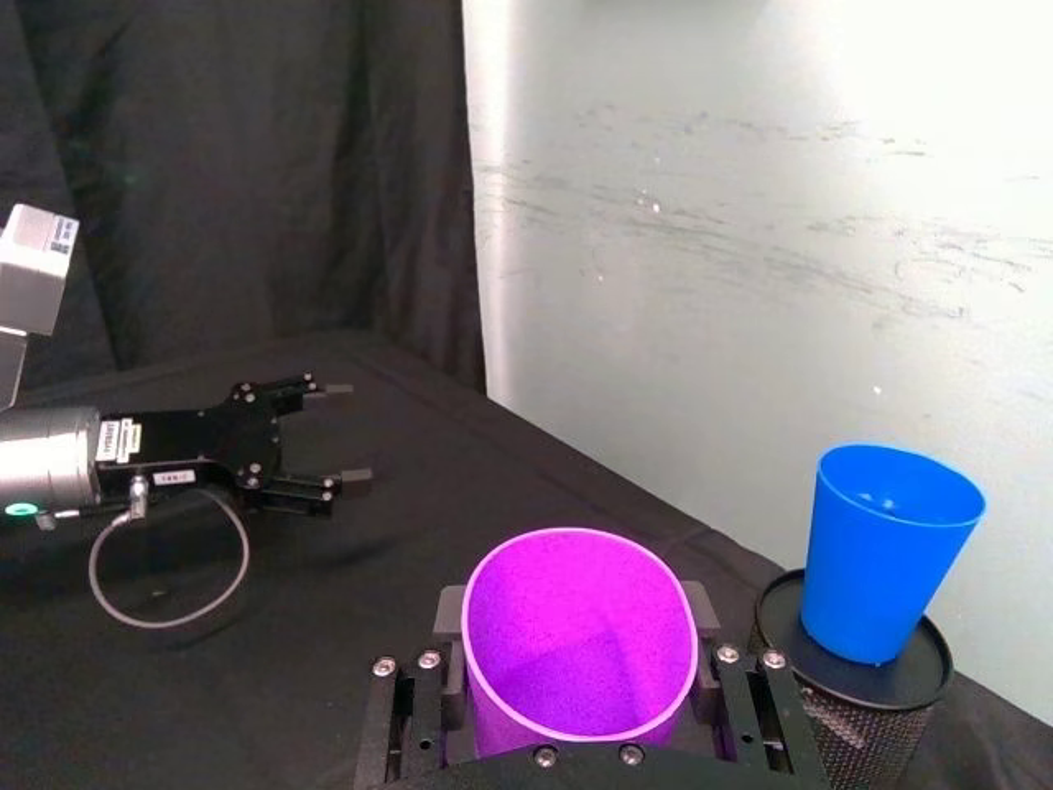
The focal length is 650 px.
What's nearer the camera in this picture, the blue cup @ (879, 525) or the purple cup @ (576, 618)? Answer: The purple cup.
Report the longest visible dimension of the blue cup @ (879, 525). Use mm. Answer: Approximately 96 millimetres.
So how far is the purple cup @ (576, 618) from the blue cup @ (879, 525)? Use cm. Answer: Approximately 14.5 centimetres.
